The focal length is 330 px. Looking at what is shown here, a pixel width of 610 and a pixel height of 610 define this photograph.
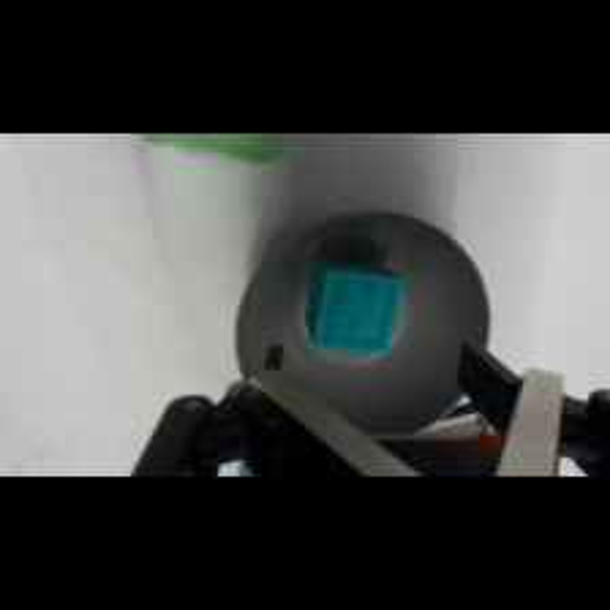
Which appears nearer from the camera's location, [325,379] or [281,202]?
[281,202]

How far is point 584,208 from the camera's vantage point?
0.257 m

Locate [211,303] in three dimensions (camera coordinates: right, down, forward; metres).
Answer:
(-0.079, -0.005, 0.272)

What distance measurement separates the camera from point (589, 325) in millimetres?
285

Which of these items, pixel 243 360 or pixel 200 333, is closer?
pixel 243 360

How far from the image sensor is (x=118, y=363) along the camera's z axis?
11.22 inches

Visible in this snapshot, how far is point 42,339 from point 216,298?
15.1 centimetres

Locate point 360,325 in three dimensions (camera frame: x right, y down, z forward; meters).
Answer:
(0.037, 0.011, 0.222)

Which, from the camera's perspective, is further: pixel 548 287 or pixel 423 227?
pixel 548 287

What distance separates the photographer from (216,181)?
24.5 cm

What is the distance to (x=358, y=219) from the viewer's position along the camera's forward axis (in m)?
0.203

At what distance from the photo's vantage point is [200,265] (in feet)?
0.861

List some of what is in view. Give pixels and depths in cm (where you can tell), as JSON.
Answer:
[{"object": "small teal-blue cube", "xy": [355, 309], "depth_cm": 21.8}, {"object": "round grey bowl", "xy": [445, 303], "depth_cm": 23.7}, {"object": "green cube", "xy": [216, 142]}]

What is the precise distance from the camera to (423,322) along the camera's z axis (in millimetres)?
257

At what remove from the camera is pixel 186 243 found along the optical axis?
257 mm

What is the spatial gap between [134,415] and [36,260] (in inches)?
5.99

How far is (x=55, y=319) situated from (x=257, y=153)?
0.213 meters

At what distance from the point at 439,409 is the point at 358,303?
0.100 metres
